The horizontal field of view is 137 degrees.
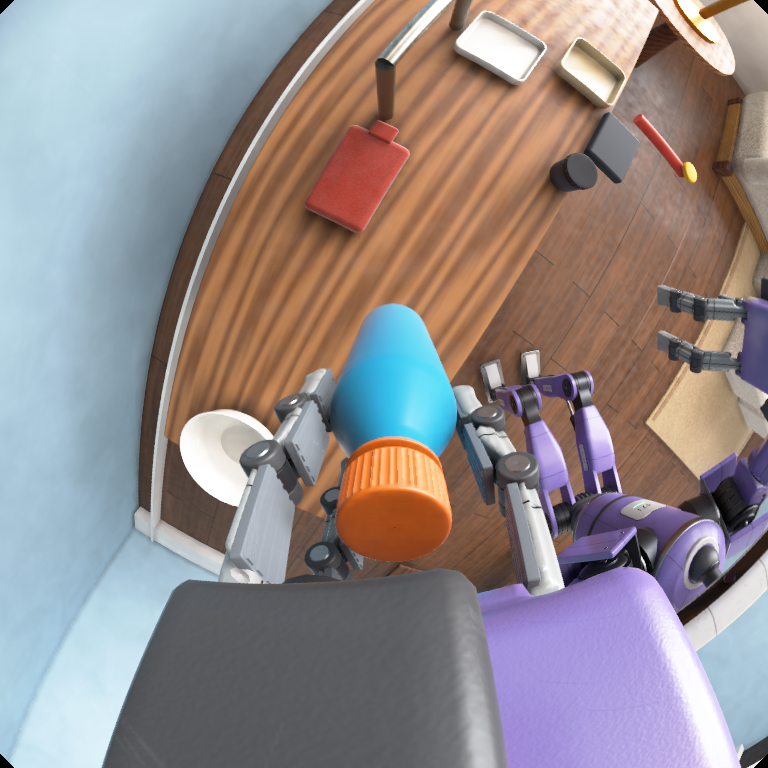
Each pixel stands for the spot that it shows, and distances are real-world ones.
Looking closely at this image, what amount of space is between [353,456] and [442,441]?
38mm

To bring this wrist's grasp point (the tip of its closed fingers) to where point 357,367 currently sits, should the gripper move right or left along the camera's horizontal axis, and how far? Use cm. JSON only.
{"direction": "left", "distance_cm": 1.9}

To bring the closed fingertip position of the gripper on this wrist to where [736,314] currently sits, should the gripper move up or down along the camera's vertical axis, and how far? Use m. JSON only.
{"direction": "up", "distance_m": 0.091}

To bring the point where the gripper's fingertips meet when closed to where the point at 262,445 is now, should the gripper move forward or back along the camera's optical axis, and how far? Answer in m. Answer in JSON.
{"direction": "back", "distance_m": 0.054}

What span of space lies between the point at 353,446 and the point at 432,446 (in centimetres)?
2.8

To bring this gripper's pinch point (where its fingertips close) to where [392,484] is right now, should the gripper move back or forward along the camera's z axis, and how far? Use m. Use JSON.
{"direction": "back", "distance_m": 0.077}

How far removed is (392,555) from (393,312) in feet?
0.54

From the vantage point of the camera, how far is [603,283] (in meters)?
1.26

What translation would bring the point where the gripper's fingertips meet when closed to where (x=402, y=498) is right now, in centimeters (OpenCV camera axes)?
(-0.4, 0.2, -7.7)

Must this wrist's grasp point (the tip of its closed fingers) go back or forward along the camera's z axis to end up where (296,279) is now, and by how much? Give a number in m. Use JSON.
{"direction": "forward", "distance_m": 0.405}

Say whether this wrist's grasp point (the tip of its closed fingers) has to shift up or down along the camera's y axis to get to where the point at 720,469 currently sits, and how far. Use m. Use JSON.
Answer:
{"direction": "down", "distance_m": 0.160}

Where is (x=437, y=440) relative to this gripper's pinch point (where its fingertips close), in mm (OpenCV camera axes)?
(11, -6, -39)

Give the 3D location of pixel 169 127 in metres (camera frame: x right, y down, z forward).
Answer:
(-0.735, -0.879, 0.671)

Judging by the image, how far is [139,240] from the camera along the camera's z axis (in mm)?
908

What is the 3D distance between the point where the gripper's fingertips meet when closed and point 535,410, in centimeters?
93.8

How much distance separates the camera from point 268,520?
0.08 meters

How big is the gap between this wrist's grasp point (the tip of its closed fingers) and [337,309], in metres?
0.47

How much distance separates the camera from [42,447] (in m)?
0.72

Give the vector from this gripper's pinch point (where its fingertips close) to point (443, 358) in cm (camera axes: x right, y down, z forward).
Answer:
(10.7, -7.5, 46.2)

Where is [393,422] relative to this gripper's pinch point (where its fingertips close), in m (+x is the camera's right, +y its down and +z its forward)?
(-0.006, -0.013, -0.046)
